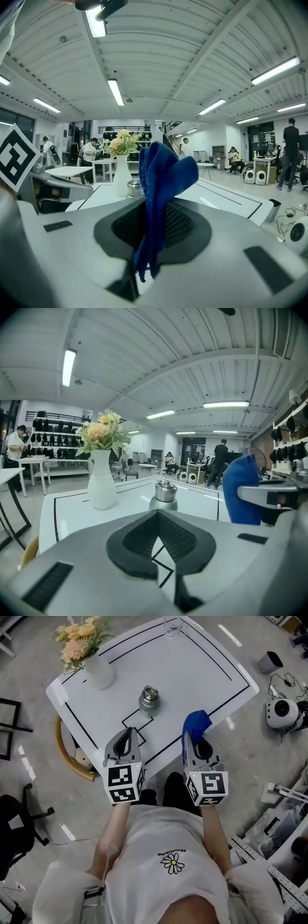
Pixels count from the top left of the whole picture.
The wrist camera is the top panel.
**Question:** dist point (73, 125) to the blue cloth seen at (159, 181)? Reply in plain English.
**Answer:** Going straight from point (73, 125) to the blue cloth seen at (159, 181) covers 5.71 metres.

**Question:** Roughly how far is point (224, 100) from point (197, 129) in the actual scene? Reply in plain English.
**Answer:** Taking depth into account, point (224, 100) and point (197, 129) are 2.88 metres apart.

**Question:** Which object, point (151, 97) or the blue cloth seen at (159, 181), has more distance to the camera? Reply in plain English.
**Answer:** Seen from the camera, of point (151, 97) and the blue cloth seen at (159, 181) the further one is point (151, 97).

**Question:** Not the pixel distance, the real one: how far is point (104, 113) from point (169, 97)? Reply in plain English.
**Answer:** The real-world distance between point (104, 113) and point (169, 97) is approximately 2.93 metres.

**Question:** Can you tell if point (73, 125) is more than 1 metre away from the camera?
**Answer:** yes

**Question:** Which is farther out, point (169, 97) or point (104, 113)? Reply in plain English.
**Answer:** Between point (104, 113) and point (169, 97), the one that lies farther from the camera is point (104, 113).

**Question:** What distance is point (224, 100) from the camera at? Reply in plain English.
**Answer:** The depth at point (224, 100) is 1.95 metres.

